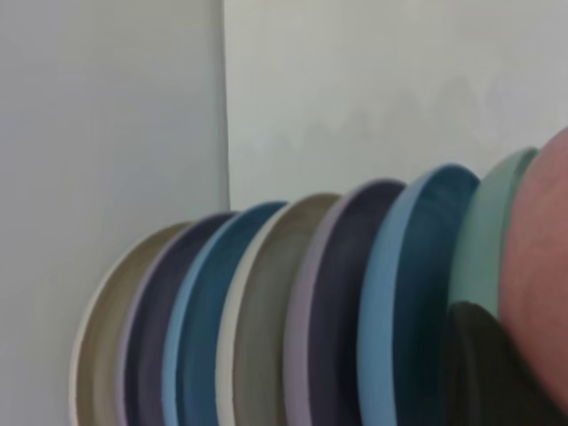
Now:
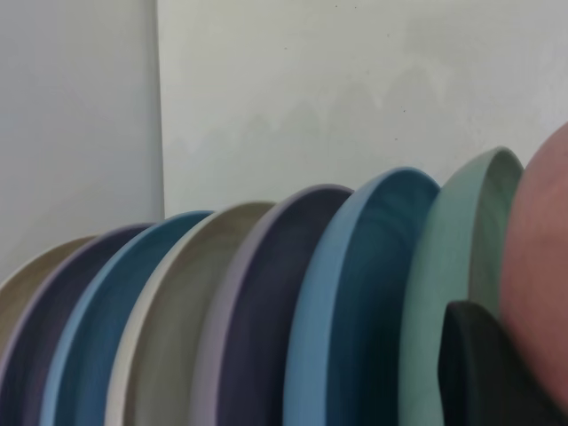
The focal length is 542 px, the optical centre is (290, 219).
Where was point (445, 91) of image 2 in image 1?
[477, 108]
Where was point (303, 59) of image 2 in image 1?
[351, 82]
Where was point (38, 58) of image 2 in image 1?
[128, 85]
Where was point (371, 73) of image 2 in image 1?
[412, 93]
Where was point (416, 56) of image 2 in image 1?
[452, 78]
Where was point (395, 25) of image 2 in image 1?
[433, 51]
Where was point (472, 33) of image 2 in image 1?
[501, 58]
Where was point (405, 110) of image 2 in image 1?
[442, 125]
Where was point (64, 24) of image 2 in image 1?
[148, 56]
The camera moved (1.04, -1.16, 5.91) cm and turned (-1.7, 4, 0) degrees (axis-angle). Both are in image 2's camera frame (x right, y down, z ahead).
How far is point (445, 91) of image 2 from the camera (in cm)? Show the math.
In image 1: (477, 108)
Lens distortion: small
Without the rotation = (477, 108) rotated by (1.7, -4, 0) degrees = (437, 94)
Shift in x = 437 - 445 = -8 px, too small to triangulate
Depth by eye ≈ 34.7 cm
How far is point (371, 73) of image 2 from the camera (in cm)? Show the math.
In image 1: (412, 93)
Lens distortion: small
Without the rotation = (412, 93) rotated by (1.7, -4, 0) degrees = (374, 78)
Shift in y = 78 - 73 = 5 px, too small to triangulate
Depth by eye ≈ 37.2 cm
